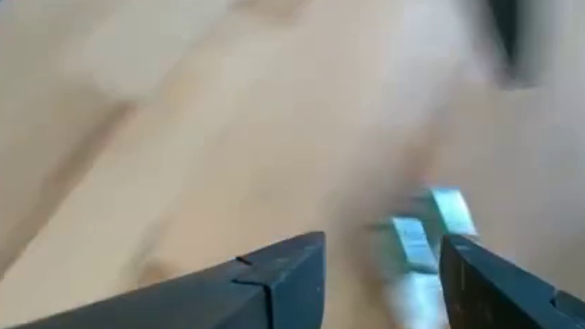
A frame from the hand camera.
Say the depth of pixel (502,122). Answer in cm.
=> Pixel (502,122) lies at roughly 20.6 centimetres from the camera.
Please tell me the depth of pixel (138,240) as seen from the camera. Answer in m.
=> Along the camera's viewing axis, pixel (138,240) is 0.186 metres out.
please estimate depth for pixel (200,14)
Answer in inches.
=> Pixel (200,14) lies at roughly 9.1 inches from the camera.
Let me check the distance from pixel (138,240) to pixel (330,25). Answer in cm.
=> Going straight from pixel (138,240) to pixel (330,25) covers 13.6 centimetres.
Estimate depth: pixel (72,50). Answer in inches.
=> The estimated depth of pixel (72,50) from the camera is 8.8 inches.
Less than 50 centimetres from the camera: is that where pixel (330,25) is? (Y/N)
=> Y.
